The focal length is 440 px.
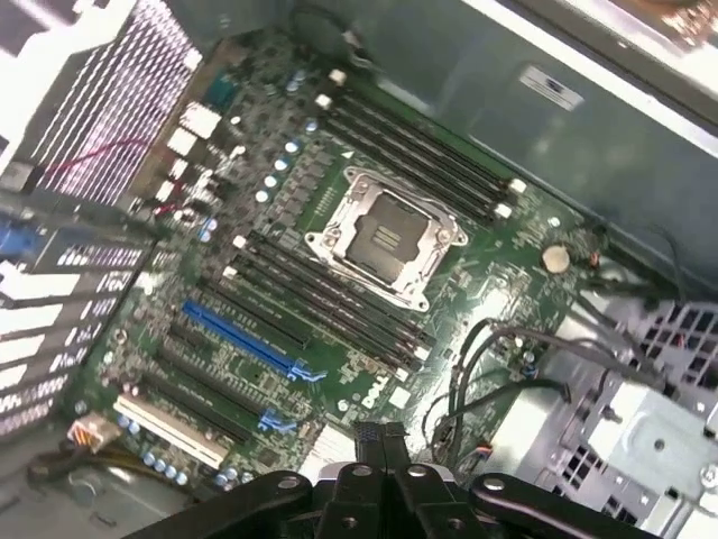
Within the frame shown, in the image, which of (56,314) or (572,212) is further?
(572,212)

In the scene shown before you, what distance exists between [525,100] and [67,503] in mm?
351

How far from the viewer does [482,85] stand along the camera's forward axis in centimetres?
24.4

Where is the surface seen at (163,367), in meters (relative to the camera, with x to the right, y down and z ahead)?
(-0.142, 0.068, 0.321)

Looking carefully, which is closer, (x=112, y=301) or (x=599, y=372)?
(x=112, y=301)

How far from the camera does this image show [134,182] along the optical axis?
28.8cm

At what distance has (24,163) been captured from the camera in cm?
18.2

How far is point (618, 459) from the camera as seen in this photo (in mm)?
243

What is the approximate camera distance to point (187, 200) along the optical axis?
0.32m

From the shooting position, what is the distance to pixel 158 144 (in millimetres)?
289

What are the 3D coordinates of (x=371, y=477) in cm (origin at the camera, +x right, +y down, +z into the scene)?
(0.3, 4.8, 10.4)

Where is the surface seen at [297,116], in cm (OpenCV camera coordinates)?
(-4.4, -11.5, 32.1)

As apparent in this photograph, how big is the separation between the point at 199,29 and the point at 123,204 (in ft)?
0.40

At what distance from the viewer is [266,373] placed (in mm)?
322

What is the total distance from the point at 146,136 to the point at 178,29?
0.07 m

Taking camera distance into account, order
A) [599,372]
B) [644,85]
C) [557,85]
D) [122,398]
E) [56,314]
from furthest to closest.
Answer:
[599,372], [122,398], [56,314], [557,85], [644,85]

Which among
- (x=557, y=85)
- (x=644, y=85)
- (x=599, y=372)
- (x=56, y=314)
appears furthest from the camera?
(x=599, y=372)

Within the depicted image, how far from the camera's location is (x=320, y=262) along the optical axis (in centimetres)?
31.7

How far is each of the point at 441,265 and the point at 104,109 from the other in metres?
0.23

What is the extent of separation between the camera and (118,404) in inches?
12.11

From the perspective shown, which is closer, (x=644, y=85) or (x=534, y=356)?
(x=644, y=85)

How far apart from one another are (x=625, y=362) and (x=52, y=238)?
384mm

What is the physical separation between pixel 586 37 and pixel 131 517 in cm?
35.8
